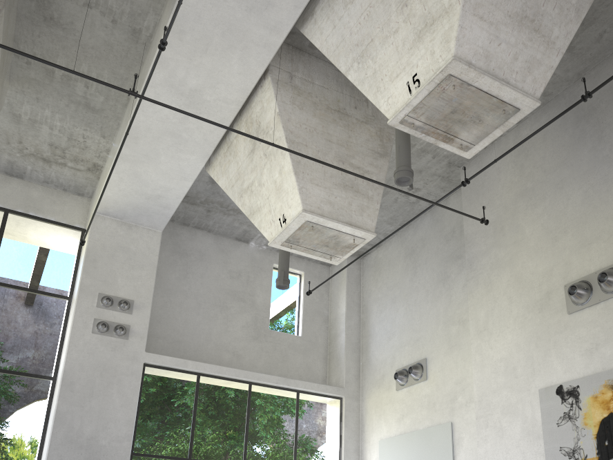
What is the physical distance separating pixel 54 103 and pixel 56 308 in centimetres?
2282

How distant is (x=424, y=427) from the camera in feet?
37.1

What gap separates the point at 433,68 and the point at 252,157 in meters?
3.91

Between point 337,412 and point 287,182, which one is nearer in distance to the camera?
point 287,182

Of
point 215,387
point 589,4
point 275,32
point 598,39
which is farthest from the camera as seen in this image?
point 215,387

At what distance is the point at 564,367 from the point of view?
327 inches

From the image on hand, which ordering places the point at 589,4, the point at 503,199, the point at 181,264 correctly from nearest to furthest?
the point at 589,4 → the point at 503,199 → the point at 181,264

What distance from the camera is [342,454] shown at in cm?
1280

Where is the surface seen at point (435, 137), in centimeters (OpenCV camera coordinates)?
(147, -104, 708)

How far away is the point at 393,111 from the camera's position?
22.7ft

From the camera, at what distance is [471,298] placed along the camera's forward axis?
10.5 m

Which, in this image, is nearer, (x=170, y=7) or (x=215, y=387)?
(x=170, y=7)

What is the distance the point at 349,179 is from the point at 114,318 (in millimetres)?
5693

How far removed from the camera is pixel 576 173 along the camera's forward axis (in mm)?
9275

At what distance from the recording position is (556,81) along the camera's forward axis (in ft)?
32.7

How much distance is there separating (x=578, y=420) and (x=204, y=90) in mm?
7083

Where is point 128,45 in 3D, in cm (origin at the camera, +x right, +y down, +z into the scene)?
(-268, -273, 978)

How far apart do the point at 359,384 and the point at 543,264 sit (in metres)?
5.92

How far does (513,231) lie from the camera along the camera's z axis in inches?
398

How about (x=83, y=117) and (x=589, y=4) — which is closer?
(x=589, y=4)

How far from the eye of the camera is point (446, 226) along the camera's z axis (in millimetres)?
12585

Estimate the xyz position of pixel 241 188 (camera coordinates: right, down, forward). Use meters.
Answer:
(-1.03, -0.65, 9.98)

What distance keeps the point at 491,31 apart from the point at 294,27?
12.4 feet
